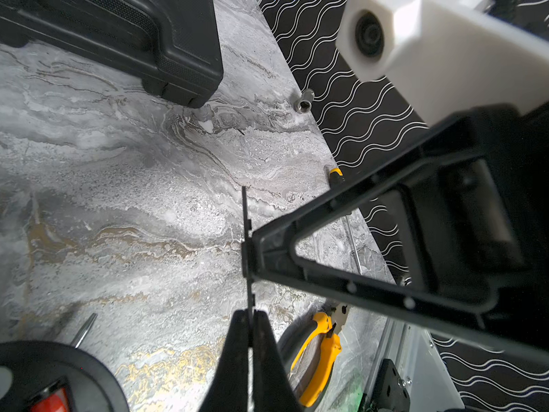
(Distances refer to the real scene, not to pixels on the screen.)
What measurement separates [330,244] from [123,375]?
1.055 ft

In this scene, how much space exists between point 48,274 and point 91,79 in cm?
16.9

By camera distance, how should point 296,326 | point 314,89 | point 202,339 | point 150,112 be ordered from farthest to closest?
1. point 314,89
2. point 296,326
3. point 150,112
4. point 202,339

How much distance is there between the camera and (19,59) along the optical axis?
0.163m

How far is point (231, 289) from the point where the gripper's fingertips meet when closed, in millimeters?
156

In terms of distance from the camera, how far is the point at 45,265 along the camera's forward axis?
145mm

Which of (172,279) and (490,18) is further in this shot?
(172,279)

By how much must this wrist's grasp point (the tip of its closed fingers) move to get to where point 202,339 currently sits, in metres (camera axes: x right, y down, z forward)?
(-0.057, 0.066, 0.110)

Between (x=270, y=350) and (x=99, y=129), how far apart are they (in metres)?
0.226

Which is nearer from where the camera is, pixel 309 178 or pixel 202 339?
pixel 202 339

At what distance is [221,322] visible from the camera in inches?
8.84

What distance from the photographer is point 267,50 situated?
0.463m

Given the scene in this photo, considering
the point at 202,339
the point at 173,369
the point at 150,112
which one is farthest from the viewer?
the point at 150,112

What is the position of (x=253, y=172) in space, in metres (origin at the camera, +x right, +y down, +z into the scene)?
(-0.031, -0.046, 0.323)

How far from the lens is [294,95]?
1.575ft

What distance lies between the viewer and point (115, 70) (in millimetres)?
221

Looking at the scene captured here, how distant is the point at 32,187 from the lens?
15.0cm

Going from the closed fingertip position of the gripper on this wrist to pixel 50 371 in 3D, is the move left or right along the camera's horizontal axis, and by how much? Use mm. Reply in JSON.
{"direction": "left", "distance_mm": 98}

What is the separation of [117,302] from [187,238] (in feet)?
0.247

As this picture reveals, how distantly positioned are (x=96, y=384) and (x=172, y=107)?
24.3cm

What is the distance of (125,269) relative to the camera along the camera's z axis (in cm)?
17.9

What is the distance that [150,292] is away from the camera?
0.187m

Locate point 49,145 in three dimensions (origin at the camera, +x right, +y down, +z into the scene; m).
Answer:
(-0.179, -0.045, 0.164)

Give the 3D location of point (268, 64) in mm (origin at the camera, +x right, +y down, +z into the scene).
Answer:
(-14, -263, 447)

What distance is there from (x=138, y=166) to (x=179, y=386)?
0.596 feet

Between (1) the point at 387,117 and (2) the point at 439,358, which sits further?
(2) the point at 439,358

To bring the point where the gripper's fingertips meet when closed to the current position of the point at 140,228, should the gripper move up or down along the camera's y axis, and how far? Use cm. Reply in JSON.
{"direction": "up", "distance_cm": 2.7}
